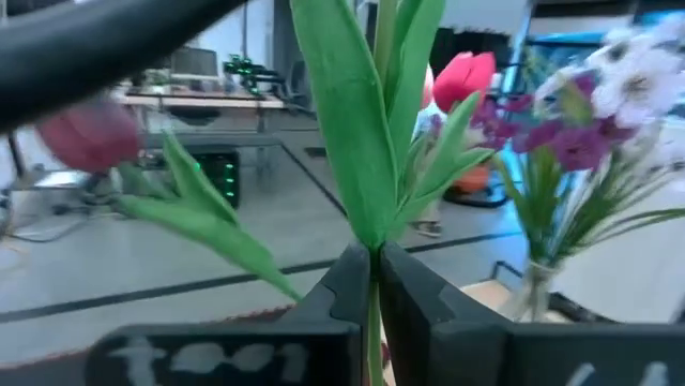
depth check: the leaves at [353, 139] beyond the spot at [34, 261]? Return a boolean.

false

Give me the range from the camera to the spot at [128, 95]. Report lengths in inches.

~98.3 in

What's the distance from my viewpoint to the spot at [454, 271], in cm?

~237.5 cm

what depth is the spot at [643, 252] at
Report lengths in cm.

~41.0 cm

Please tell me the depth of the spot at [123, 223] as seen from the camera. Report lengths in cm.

~250.5 cm

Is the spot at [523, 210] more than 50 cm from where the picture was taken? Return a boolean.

false

